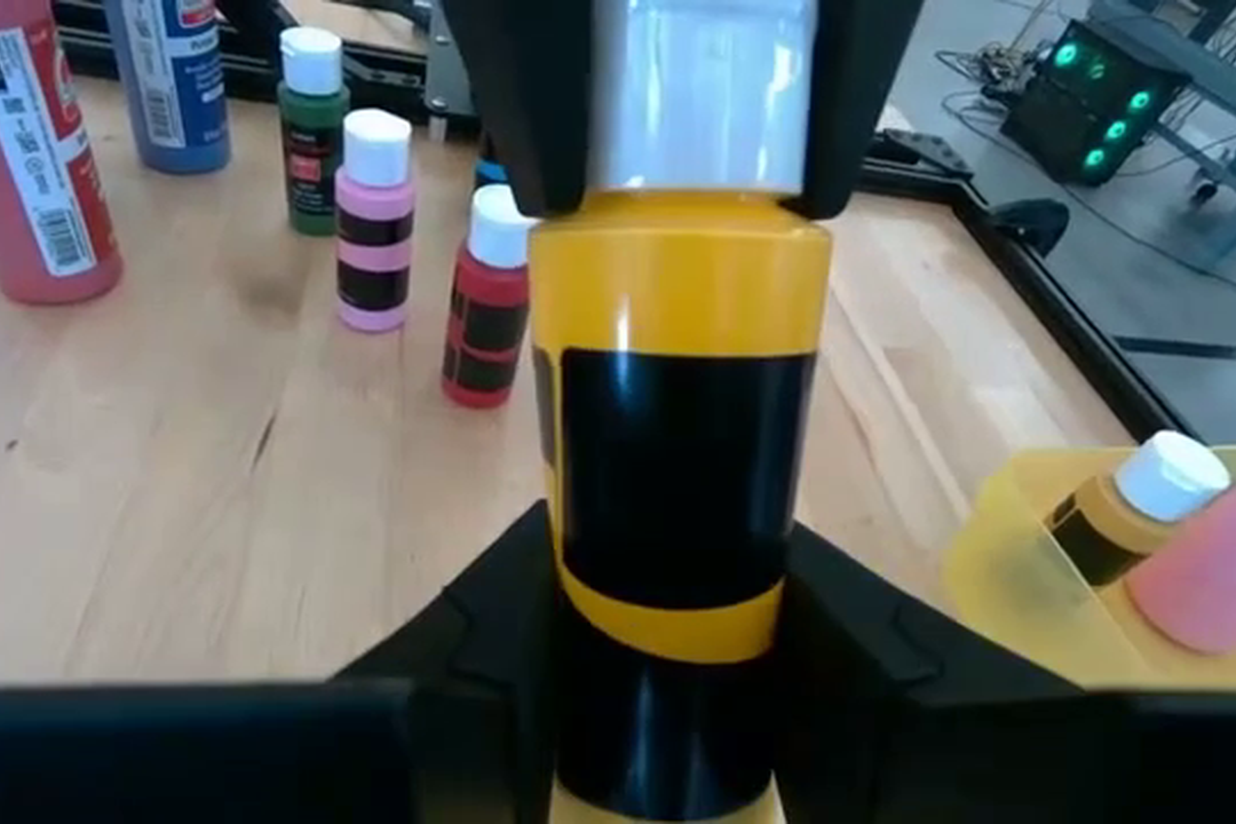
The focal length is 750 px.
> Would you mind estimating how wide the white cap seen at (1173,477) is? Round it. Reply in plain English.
3 cm wide.
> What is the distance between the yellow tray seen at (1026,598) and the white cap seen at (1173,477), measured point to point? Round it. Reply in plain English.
7 cm or so.
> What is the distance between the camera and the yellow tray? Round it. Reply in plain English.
Around 28 cm.
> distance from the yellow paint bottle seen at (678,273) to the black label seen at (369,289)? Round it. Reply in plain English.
roughly 30 cm
